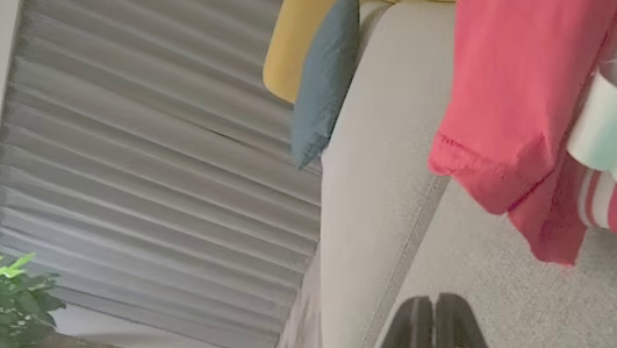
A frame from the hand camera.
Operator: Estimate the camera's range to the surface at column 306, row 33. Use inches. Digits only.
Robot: 116.1
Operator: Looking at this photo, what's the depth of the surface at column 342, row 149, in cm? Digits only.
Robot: 126.9
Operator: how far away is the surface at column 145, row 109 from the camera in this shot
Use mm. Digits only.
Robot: 4019
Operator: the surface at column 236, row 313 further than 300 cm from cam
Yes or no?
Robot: Yes.
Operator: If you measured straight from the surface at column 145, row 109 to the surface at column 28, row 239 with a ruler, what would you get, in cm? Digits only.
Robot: 123.5
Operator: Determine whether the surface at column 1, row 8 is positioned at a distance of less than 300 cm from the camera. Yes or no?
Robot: No.
